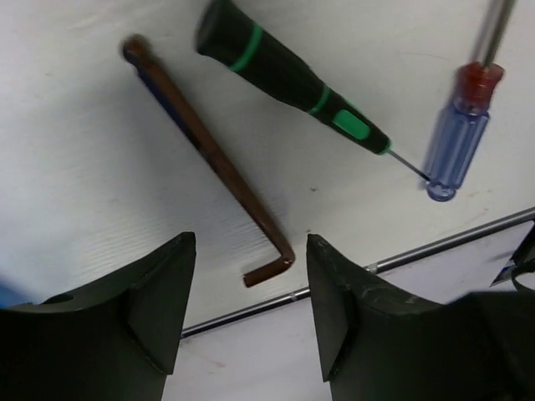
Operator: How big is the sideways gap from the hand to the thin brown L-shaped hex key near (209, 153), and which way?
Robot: For the thin brown L-shaped hex key near (209, 153): 17 millimeters left.
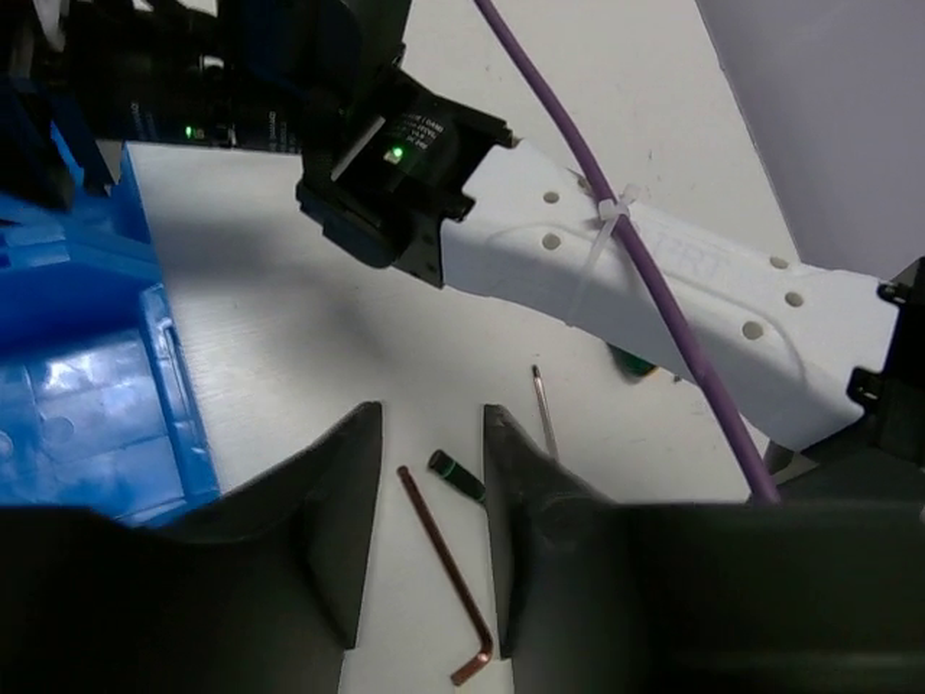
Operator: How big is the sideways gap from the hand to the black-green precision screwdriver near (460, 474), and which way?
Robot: For the black-green precision screwdriver near (460, 474): 11 millimeters right.
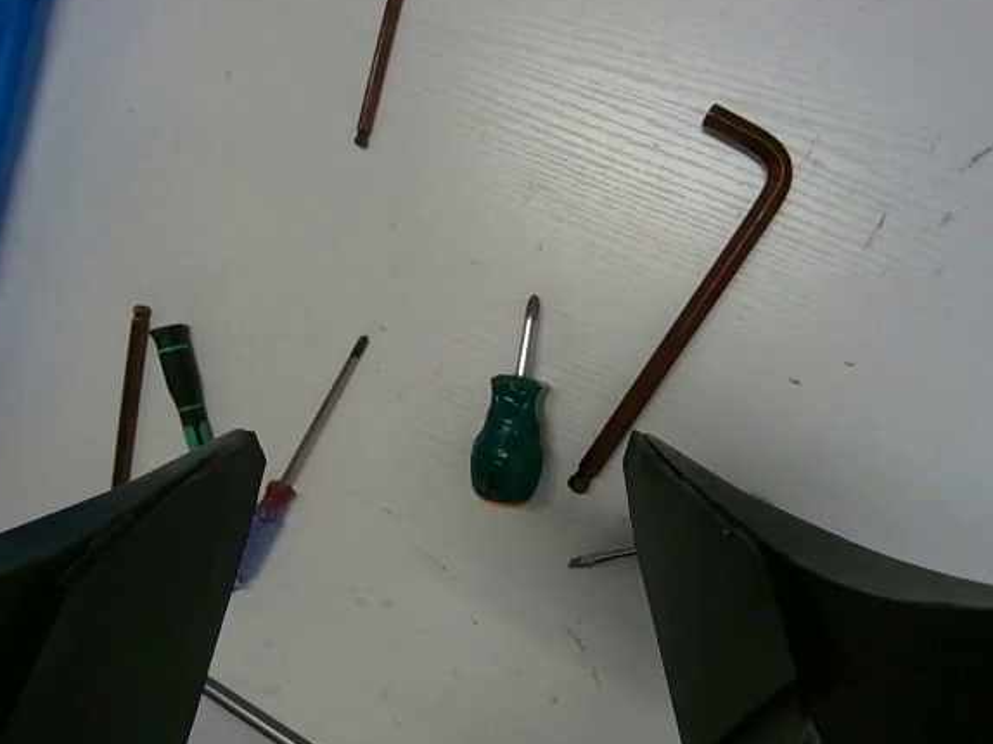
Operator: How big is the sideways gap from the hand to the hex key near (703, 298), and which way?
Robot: For the hex key near (703, 298): 107 millimeters right.
